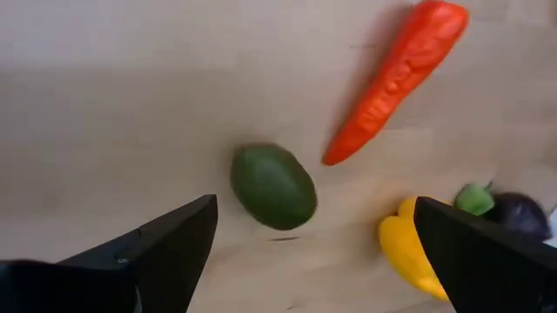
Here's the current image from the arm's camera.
(1) Current distance from fingertips to the red carrot located at (396, 83) in centimeters?
Solution: approximately 14 cm
